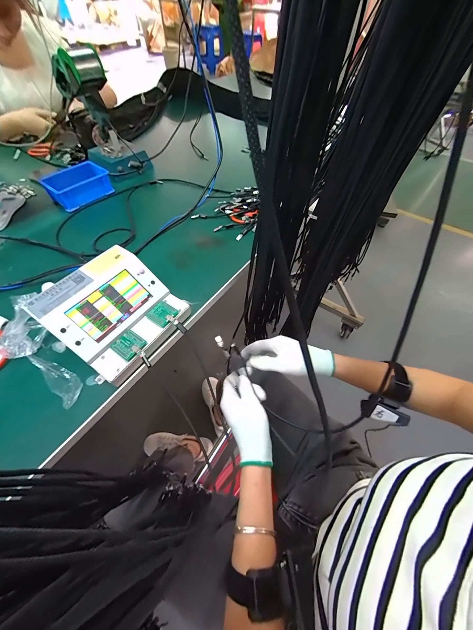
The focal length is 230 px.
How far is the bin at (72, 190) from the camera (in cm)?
61.7
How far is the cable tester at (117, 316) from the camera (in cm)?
37.9
